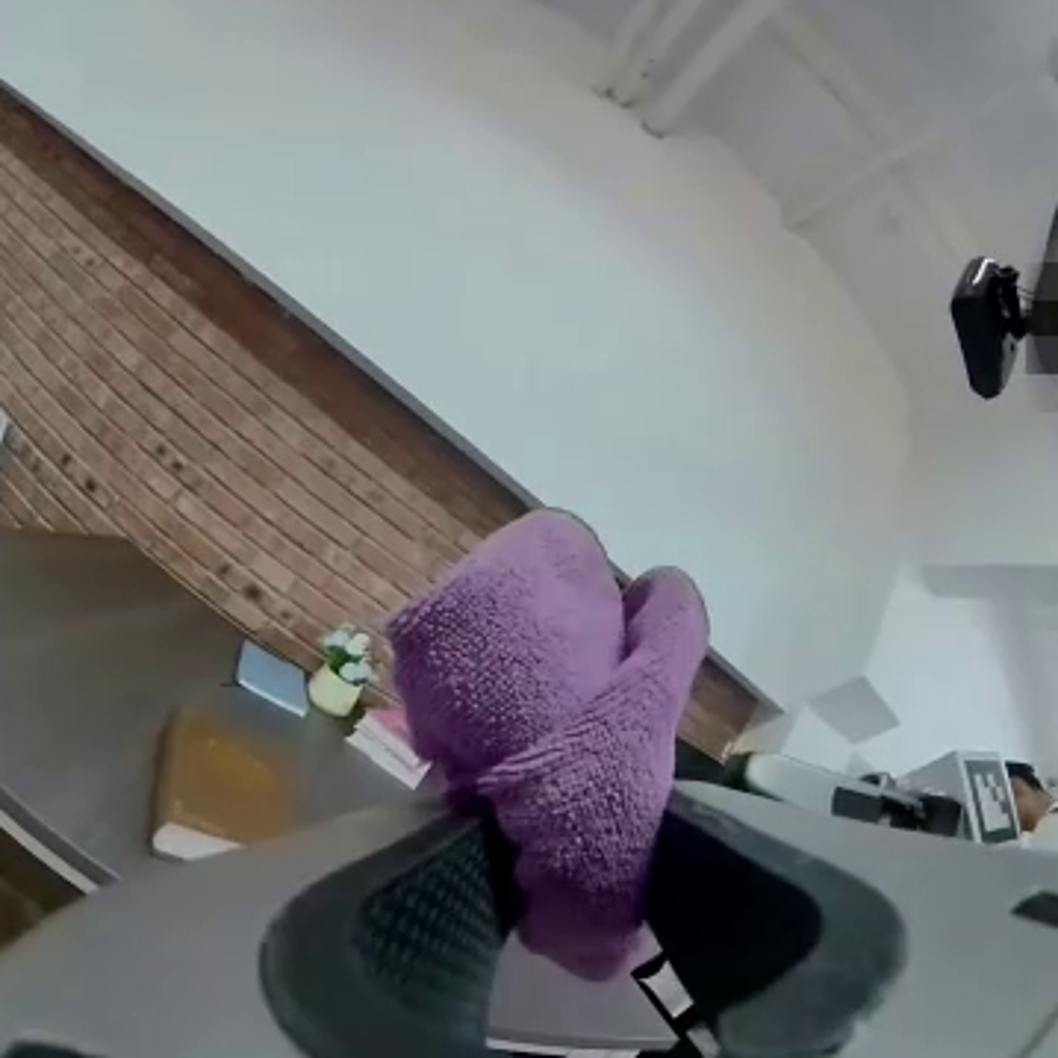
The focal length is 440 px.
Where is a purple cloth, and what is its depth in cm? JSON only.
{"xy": [543, 685], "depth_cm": 9.1}
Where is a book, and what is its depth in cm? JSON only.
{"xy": [222, 791], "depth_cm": 36.0}
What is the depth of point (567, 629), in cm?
9.6
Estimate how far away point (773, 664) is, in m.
1.40
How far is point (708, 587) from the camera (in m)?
1.28
